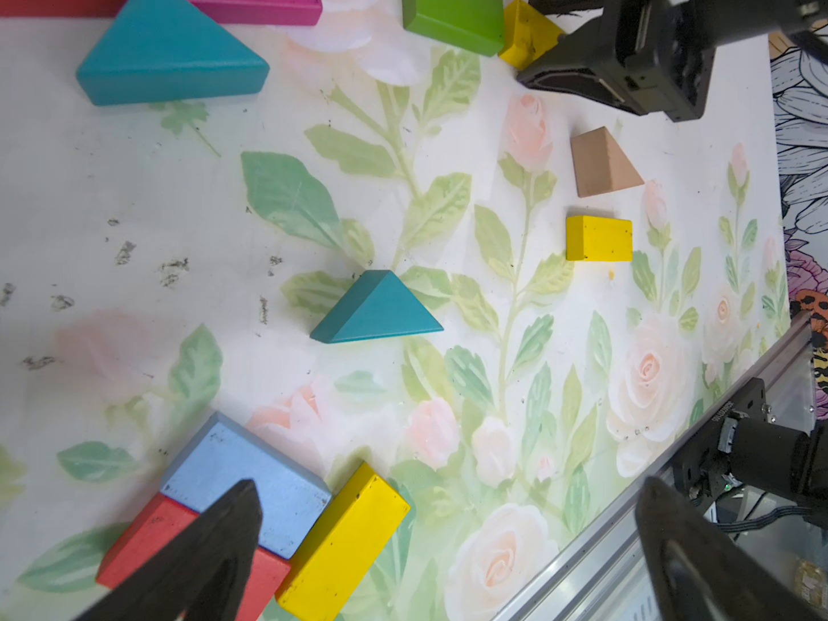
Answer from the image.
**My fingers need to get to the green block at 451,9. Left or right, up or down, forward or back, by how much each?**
left: 0.1 centimeters, up: 11.9 centimeters and forward: 18.9 centimeters

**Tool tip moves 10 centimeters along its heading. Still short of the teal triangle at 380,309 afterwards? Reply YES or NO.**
NO

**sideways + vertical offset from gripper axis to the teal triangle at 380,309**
left: 3.3 centimeters and up: 0.2 centimeters

